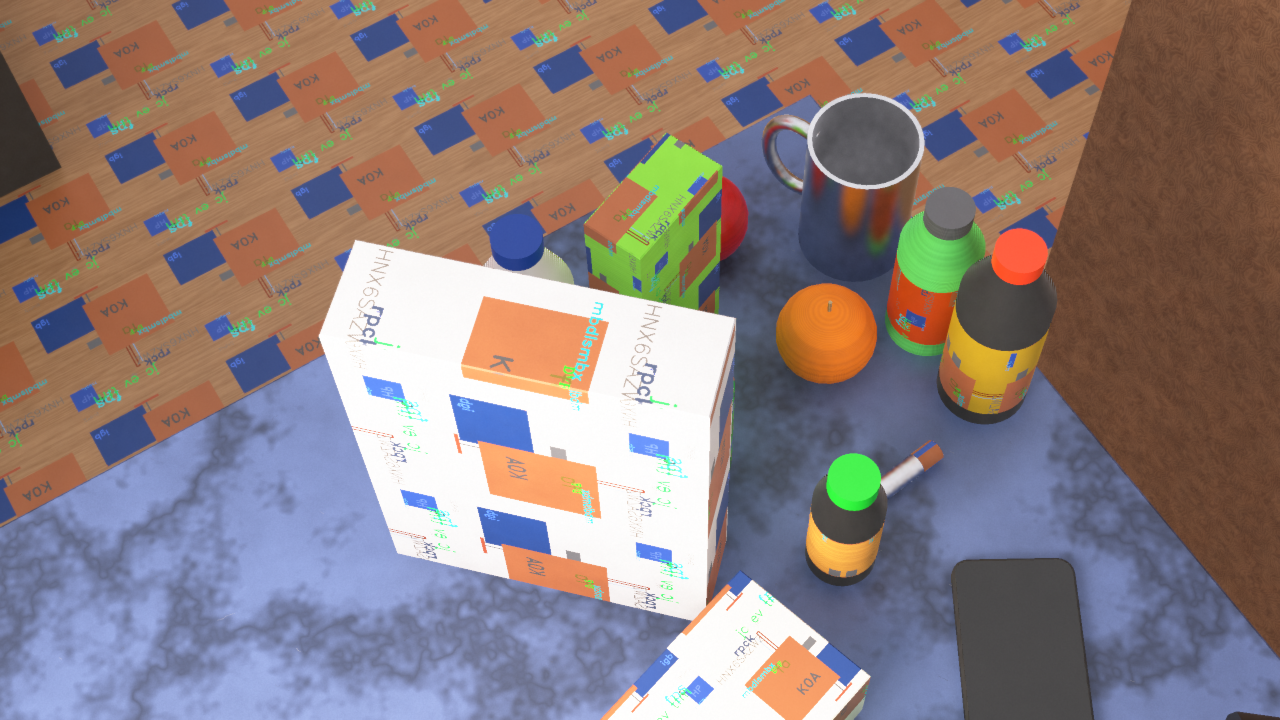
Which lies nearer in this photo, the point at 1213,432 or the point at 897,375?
the point at 897,375

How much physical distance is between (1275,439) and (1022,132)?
85.1cm

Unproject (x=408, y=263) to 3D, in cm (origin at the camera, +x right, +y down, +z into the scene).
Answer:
(-11.6, -4.8, 93.0)

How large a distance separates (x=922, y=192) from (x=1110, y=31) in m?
0.371

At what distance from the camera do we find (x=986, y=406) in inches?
45.97

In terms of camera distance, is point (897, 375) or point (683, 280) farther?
point (897, 375)

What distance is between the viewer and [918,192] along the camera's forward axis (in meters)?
2.379

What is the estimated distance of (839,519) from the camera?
1.065m

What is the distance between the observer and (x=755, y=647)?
1057 mm

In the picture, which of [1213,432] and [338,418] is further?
[1213,432]

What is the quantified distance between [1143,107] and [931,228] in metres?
0.550

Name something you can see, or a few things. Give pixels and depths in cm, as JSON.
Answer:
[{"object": "battery", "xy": [911, 468], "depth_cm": 116.1}, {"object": "bottle", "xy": [846, 521], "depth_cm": 106.4}]

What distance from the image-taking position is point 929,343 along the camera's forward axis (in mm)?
1199

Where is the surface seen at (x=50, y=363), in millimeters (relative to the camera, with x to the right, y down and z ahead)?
(-728, 4, 2290)

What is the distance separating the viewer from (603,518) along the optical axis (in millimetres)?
1025

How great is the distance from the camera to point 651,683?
1048 millimetres

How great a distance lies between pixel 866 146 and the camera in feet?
4.018

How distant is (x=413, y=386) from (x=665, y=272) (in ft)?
0.712
